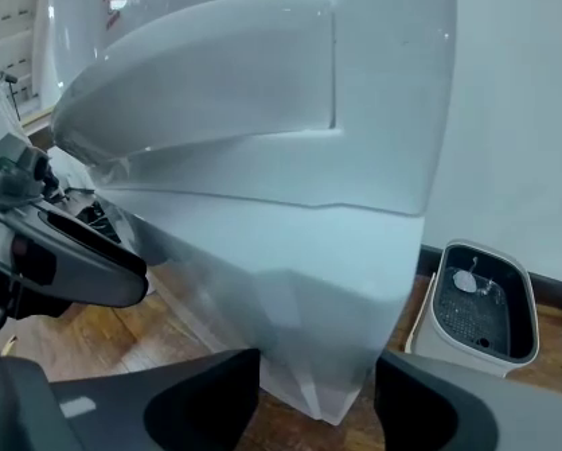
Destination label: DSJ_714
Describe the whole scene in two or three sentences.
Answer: A large, glossy white object with smooth panels fills the middle of the view, above a brown wood-look floor. Two grey and black gripper fingers reach in from the bottom edge, and a pale container with a dark interior stands by the wall on the right. More dark grey and black equipment is visible on the left.
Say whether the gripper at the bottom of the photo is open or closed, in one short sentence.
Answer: The gripper is open, with its two fingers apart.
The point at <281, 408> — depth?
Answer: approximately 0.271 meters
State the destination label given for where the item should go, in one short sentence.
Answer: The destination label is DSJ_714.
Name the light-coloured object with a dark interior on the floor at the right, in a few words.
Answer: A small open bin or container
is the point at <436, 216> further away than 0.2 meters from cam
Answer: yes
Between the point at <473, 218> and the small grey-and-white tray near <484, 306>, which is at greater depth?
Answer: the point at <473, 218>
